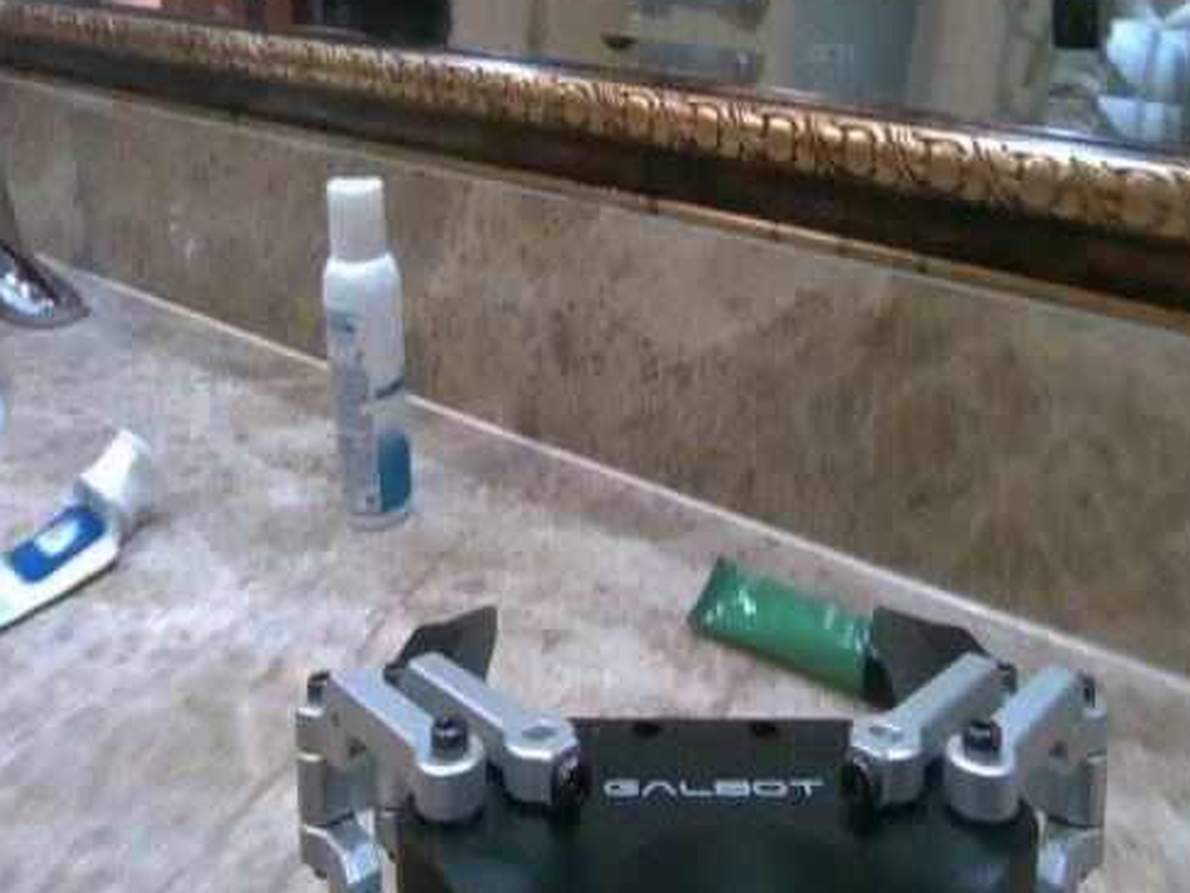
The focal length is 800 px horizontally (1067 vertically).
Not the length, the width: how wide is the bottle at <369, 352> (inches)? 1.5 in
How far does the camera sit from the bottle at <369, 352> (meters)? 0.405 m
